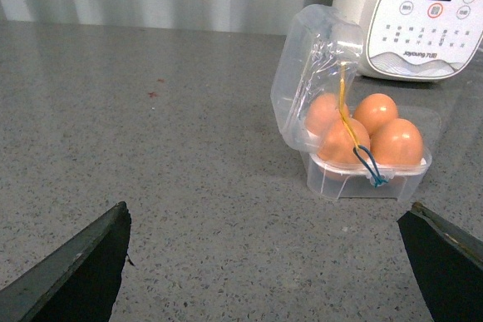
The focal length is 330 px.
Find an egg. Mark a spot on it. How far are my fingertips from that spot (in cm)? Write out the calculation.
Where the fingertips would meet: pixel (264, 214), depth ≈ 10.2 cm
Egg: pixel (397, 141), depth ≈ 25.2 cm
Ahead = object depth − fingertip depth = 25.2 − 10.2 = 15.0 cm
Right of the fingertips ≈ 11.5 cm
Down from the fingertips ≈ -2.4 cm
Total distance = √(ahead² + right² + down²) = √(15.0² + 11.5² + (-2.4)²) = 19.1 cm
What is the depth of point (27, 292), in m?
0.064
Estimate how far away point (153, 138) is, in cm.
34.1
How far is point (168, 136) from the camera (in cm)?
34.7
